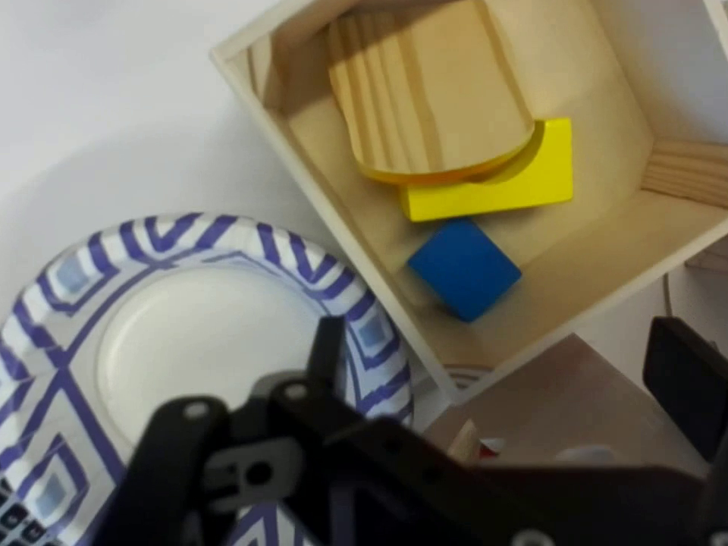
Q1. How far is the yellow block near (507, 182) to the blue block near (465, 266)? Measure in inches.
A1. approx. 1.3 inches

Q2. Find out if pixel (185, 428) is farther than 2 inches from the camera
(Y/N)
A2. Y

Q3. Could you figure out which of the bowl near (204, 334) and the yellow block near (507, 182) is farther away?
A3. the bowl

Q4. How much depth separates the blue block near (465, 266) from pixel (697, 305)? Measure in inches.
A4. approx. 1.5 inches

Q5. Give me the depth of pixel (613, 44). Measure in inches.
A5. approx. 8.3 inches

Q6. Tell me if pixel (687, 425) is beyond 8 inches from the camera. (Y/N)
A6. N

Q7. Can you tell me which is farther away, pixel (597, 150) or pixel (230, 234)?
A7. pixel (597, 150)

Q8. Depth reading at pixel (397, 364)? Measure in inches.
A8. approx. 8.0 inches

